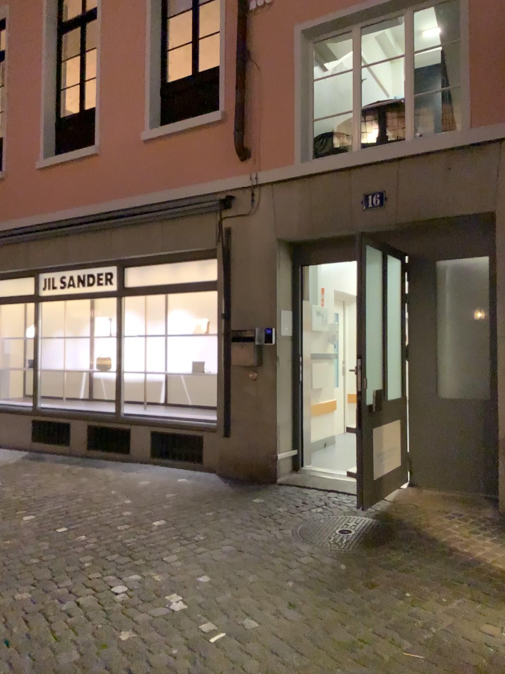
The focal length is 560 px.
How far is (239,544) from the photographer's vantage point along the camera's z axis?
3783 mm

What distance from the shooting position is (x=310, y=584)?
10.4 ft

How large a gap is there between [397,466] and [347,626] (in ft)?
7.56

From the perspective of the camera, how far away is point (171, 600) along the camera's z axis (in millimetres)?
3004

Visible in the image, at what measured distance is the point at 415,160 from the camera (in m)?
4.87

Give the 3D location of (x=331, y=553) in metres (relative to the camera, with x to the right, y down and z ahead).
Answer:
(0.51, 1.44, 3.62)

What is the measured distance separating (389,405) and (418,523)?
3.04 feet

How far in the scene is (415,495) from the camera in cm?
494

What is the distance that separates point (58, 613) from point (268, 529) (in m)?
1.64

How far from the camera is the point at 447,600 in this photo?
9.60ft

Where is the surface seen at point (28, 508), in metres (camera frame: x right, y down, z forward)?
(-1.87, 1.50, 4.71)

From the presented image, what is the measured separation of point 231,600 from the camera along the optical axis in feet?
9.83

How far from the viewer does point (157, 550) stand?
3711 millimetres

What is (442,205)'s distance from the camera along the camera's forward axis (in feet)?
15.4

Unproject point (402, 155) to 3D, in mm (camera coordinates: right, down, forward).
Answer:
(1322, -1524, 4918)
